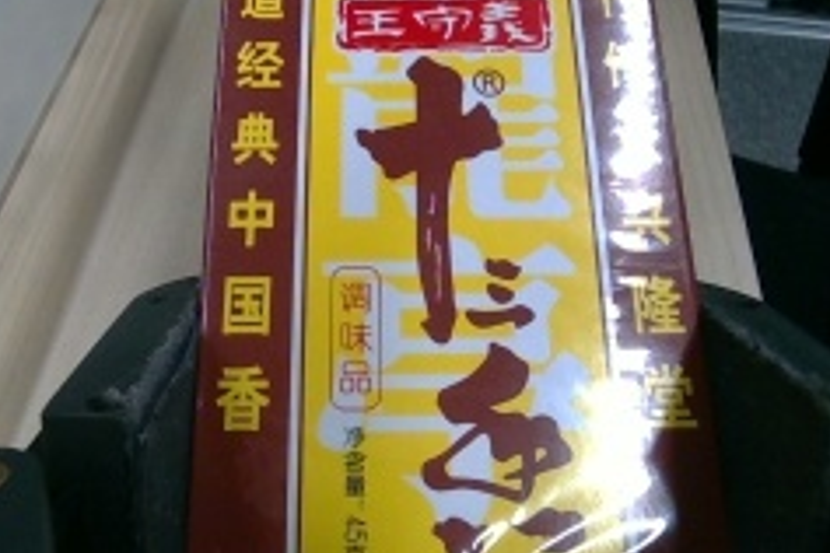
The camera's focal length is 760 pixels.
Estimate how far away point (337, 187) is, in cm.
9.3
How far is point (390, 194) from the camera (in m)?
0.093
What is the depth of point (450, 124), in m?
0.095
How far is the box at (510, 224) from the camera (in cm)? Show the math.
Real size ~ 5.7 cm
Opposite edges: (208, 224), (684, 224)
Size in pixels = 684 - 208 = 476 px
Depth = focal length * real size / size in pixels = 760 * 5.7 / 476 = 9.1 cm
